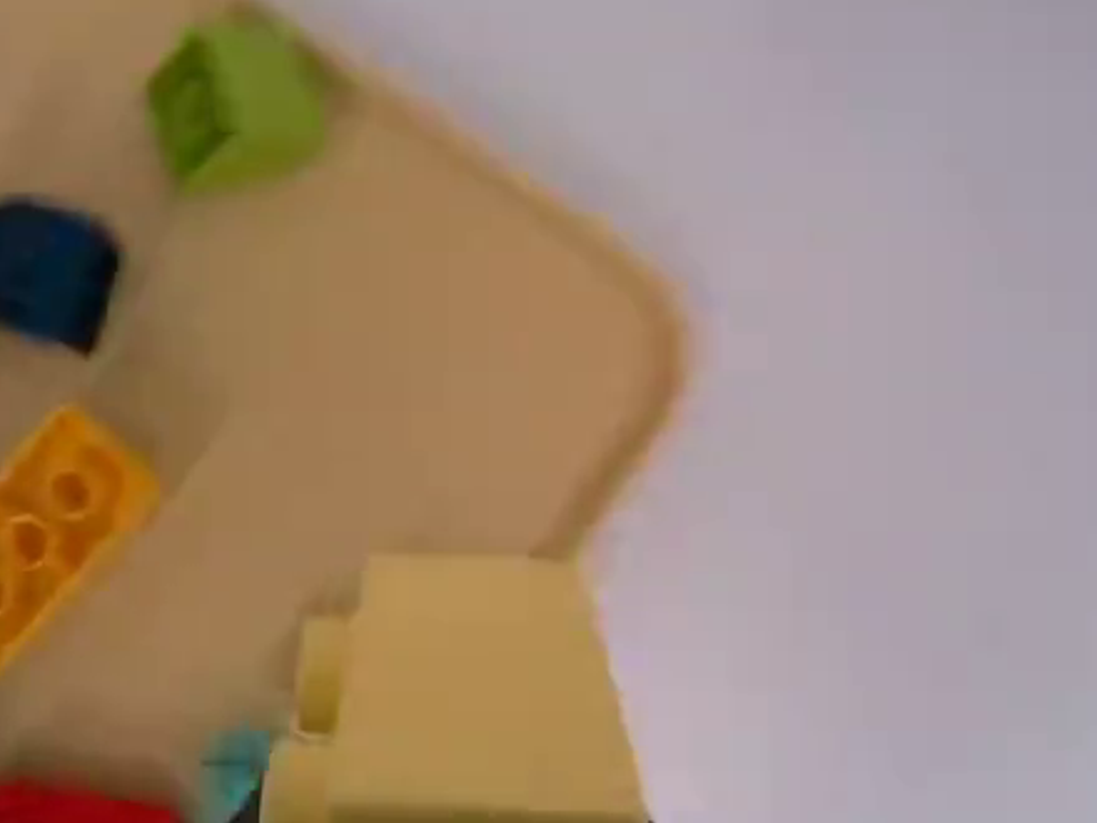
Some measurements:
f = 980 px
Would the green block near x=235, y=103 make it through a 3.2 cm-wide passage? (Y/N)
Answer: N.
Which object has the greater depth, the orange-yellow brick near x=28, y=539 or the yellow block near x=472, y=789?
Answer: The orange-yellow brick.
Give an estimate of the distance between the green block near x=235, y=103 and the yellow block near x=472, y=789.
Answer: 20.8 cm.
